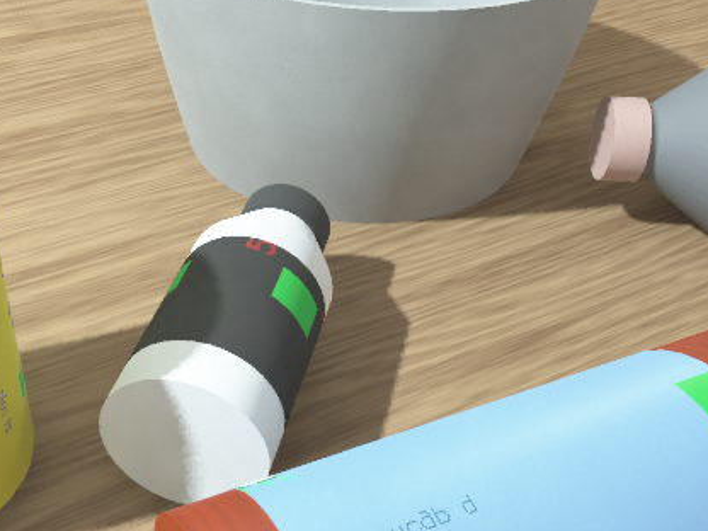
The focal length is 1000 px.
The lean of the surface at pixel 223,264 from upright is 80 degrees.
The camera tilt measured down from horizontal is 36 degrees.
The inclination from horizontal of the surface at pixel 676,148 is 73 degrees.
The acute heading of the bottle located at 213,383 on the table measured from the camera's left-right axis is 79 degrees.
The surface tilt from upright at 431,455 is 73 degrees.
